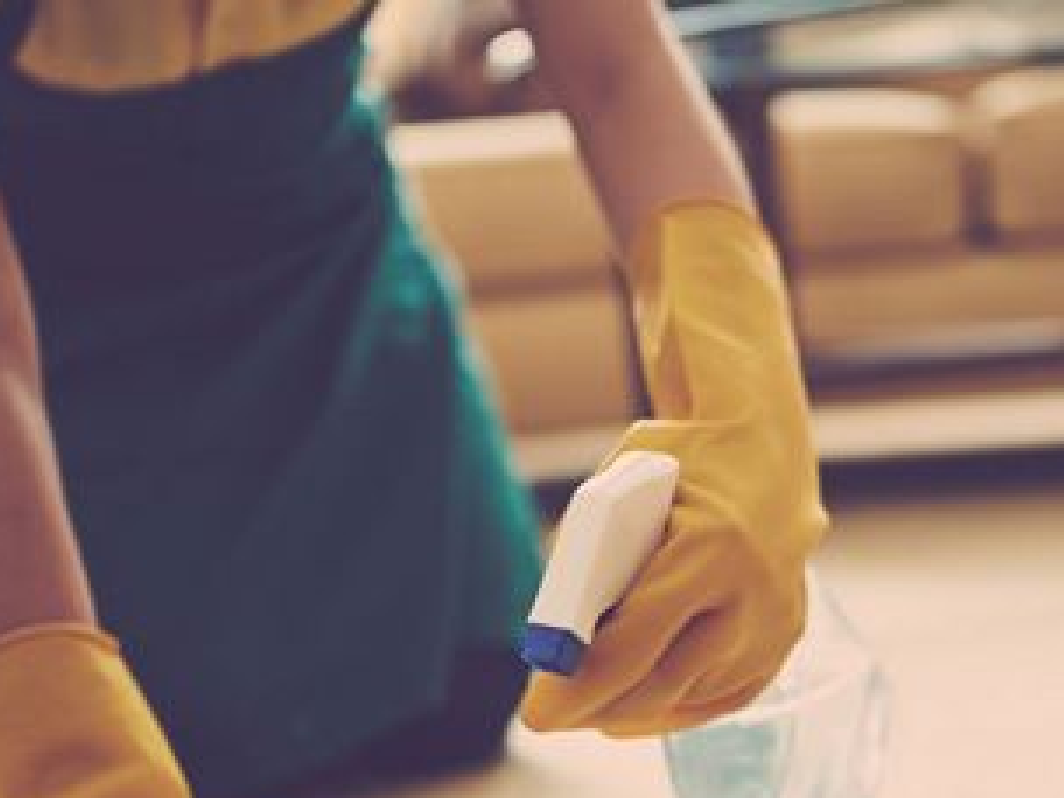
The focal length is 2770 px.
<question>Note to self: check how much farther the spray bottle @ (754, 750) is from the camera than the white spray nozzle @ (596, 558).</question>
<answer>25.2 cm.</answer>
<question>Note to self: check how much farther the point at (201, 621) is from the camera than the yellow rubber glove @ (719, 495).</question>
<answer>40.6 cm.</answer>
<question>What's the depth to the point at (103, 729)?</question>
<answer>109.3 cm.</answer>
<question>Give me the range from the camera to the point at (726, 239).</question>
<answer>114.4 cm.</answer>
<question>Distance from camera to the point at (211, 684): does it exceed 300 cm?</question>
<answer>No.</answer>
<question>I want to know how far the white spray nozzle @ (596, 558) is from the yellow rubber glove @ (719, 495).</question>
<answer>6.9 cm.</answer>
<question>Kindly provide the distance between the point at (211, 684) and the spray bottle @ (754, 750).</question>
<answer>34.3 cm.</answer>
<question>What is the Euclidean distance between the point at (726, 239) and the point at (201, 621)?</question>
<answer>44.5 cm.</answer>
